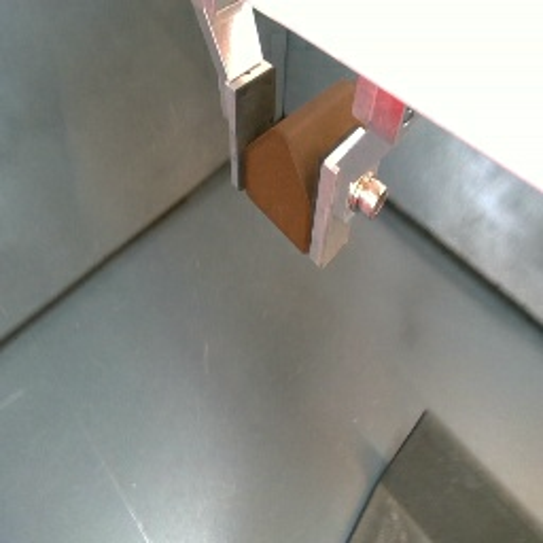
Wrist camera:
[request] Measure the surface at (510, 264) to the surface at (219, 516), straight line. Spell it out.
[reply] two hundred thirty-seven millimetres
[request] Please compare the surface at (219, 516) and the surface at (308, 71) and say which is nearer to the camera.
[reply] the surface at (219, 516)
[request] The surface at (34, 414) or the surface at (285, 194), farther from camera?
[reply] the surface at (34, 414)
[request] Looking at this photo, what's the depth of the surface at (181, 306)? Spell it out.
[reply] two hundred thirty-three millimetres
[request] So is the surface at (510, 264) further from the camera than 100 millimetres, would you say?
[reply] yes
